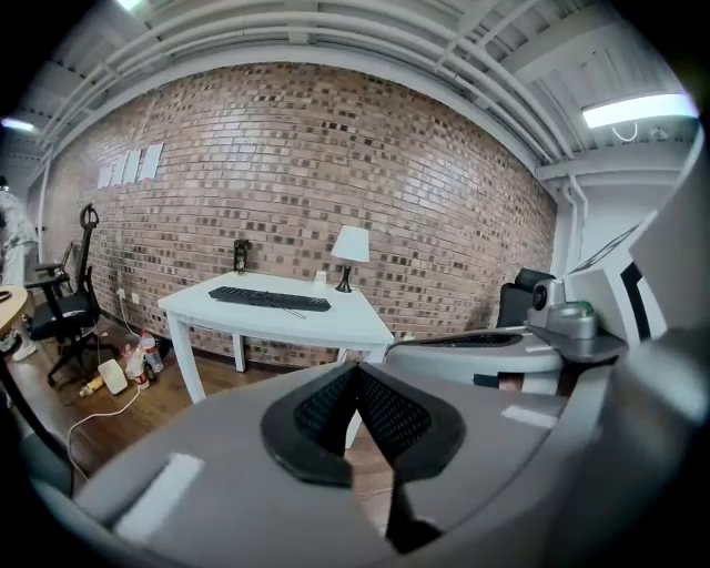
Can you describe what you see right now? I see a room with a brick wall, a white table holding a keyboard and a small lamp, an office chair and some clutter on the floor to the left, and grey robot parts with black gripper jaws in the foreground.
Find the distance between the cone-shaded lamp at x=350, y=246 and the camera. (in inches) 33.3 inches
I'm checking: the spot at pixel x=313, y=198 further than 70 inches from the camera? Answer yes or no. no
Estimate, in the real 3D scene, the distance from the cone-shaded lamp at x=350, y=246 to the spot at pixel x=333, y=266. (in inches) 9.7 inches
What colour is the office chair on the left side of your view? Black.
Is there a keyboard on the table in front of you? Yes, a keyboard is lying on the table.
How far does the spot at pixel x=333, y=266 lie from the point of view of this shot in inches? 41.3 inches
